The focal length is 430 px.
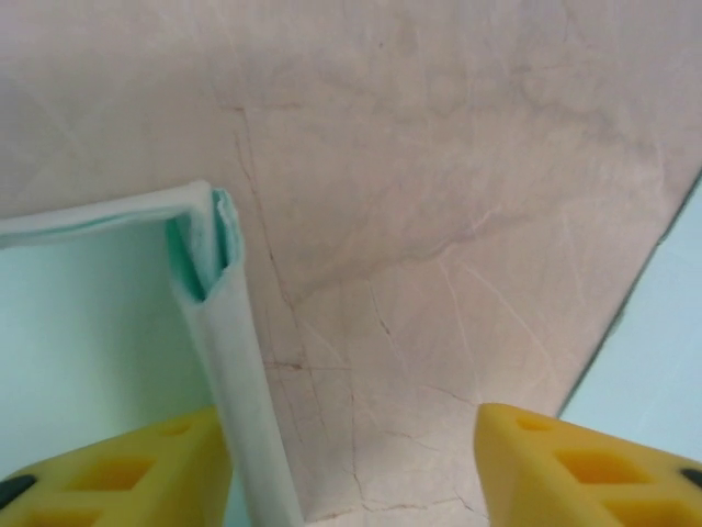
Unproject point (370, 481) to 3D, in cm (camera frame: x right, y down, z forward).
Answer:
(0.7, 6.3, 12.5)

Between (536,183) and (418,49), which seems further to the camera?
(536,183)

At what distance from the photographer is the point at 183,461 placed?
0.226 ft

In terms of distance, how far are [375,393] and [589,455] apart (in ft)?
0.179

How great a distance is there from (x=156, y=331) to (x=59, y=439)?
0.031 meters

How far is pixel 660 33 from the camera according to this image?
0.345ft

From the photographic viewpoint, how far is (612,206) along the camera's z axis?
120mm

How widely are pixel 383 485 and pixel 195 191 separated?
0.100 m

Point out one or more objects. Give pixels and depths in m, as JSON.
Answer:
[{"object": "doubled-over box wall", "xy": [236, 384], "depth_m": 0.088}]

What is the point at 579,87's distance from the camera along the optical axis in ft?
0.336

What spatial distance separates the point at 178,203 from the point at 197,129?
14 millimetres

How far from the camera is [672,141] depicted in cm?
11.9

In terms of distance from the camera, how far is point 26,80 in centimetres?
6.7

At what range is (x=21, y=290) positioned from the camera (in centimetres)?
7.6

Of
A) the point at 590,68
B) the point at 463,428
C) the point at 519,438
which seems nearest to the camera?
the point at 519,438

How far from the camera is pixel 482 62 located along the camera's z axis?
0.092m

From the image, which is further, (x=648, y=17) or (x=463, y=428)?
(x=463, y=428)

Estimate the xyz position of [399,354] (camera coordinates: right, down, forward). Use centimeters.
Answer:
(1.4, 2.3, 11.2)
